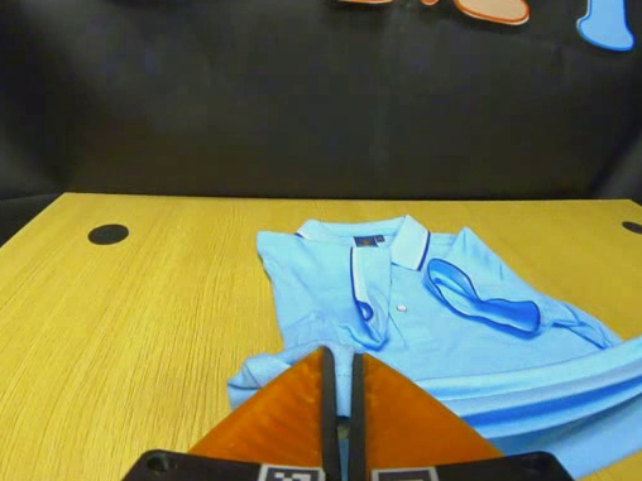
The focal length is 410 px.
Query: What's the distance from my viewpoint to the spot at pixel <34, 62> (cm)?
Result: 42 cm
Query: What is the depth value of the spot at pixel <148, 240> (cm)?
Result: 46 cm
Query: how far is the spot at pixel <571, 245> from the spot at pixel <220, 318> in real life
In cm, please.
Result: 47 cm
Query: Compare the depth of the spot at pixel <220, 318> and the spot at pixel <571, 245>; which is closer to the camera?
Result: the spot at pixel <220, 318>
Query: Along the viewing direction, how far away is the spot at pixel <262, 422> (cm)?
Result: 10 cm
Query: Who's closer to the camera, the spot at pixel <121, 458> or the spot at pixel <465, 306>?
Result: the spot at pixel <121, 458>
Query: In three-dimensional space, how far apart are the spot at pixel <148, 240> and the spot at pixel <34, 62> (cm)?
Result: 35 cm
